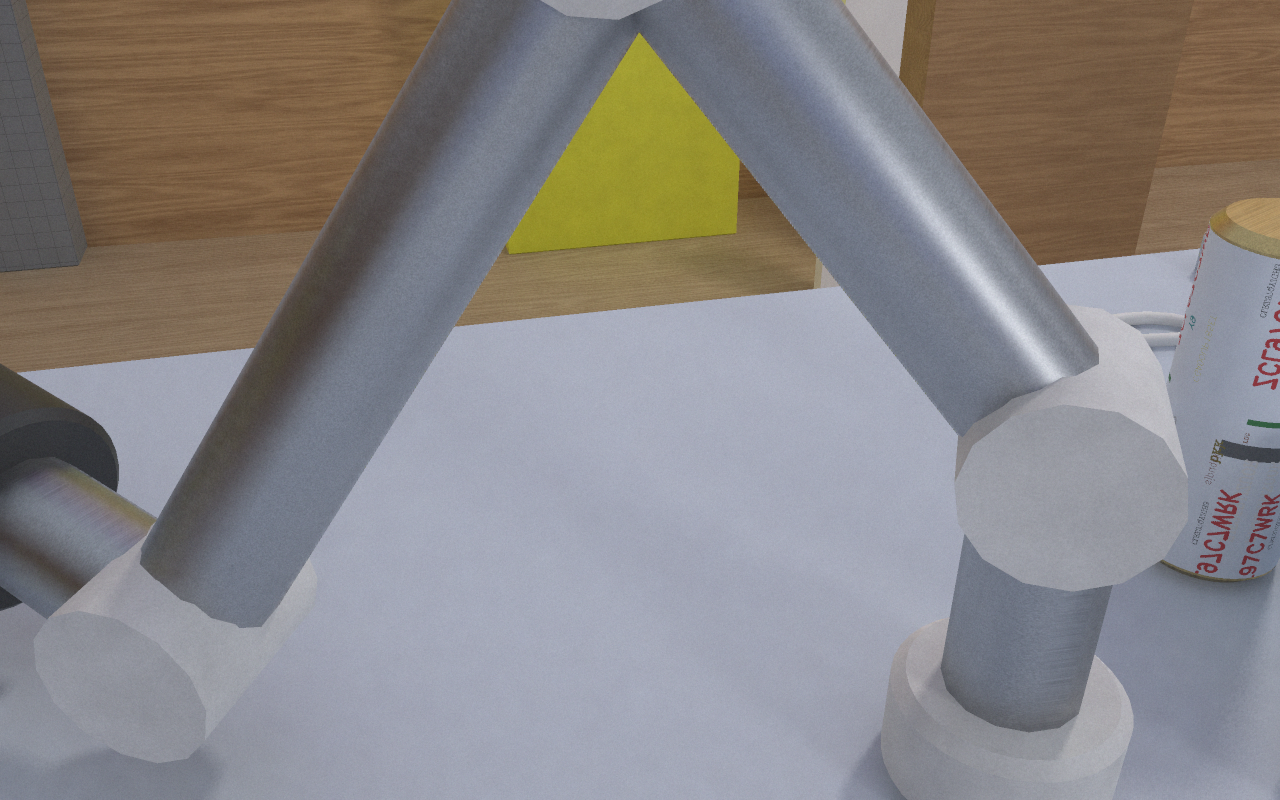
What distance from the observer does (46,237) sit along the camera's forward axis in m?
2.526

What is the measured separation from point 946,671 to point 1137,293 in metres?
0.404

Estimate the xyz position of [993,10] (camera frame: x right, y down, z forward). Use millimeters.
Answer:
(673, -742, 2171)

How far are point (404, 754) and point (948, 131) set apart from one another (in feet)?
7.018

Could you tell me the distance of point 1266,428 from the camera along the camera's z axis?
1.273 feet

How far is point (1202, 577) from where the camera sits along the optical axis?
16.64 inches

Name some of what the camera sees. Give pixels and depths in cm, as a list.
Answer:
- can [1231,399]: 38.9 cm

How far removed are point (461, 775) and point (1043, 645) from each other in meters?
0.173

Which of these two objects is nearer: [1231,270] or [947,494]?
[1231,270]

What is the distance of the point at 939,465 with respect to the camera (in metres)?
0.495

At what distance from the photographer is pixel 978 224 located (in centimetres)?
26.0

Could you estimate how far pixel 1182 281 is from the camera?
66.7 centimetres

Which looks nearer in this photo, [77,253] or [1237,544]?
[1237,544]

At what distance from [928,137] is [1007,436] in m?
0.071

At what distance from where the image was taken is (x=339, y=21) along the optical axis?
2.551m

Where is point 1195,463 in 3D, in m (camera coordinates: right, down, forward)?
(0.198, 0.023, 0.406)

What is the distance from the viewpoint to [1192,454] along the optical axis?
0.406 metres
